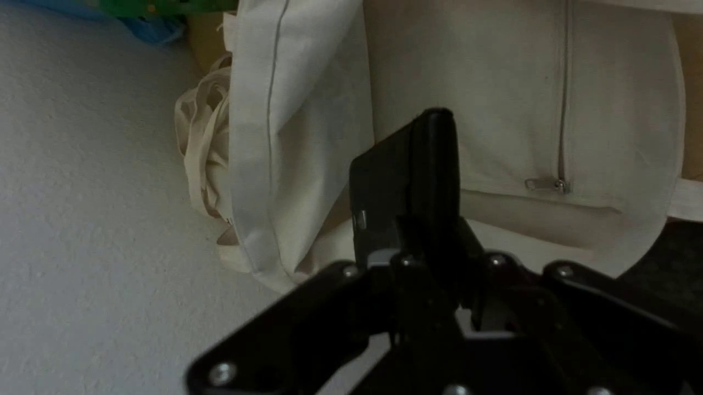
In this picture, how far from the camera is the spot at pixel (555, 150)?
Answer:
around 29.0 centimeters
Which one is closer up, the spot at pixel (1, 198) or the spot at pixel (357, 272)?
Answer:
the spot at pixel (357, 272)
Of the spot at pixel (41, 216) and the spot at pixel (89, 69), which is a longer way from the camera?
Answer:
the spot at pixel (89, 69)
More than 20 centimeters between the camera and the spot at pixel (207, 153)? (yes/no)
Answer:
yes
